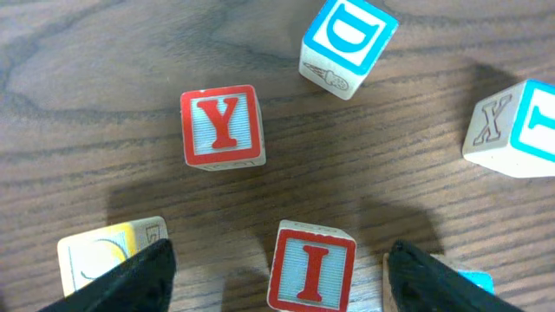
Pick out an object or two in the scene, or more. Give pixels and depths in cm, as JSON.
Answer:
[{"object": "yellow block", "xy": [107, 251], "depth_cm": 10.5}]

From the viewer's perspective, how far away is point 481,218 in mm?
134

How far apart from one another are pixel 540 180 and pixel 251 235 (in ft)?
0.468

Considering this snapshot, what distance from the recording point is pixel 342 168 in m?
0.138

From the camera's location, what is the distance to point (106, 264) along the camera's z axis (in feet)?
0.344

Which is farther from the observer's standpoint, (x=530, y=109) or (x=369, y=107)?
(x=369, y=107)

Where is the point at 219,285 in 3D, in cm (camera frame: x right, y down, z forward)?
(-2.8, 6.1, 13.2)

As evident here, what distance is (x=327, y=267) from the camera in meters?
0.103

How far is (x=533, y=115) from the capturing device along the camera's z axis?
110mm

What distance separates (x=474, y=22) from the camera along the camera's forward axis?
0.481 ft

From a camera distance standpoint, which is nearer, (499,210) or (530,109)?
(530,109)

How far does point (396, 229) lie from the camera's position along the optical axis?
5.27 inches

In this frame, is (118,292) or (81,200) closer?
(118,292)

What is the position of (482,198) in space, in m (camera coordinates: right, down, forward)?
(0.098, 0.020, 0.135)

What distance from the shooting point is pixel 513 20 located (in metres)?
0.146

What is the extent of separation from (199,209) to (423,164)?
11.2 cm

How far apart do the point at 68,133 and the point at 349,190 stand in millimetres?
145

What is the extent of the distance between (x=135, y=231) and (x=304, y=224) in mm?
69
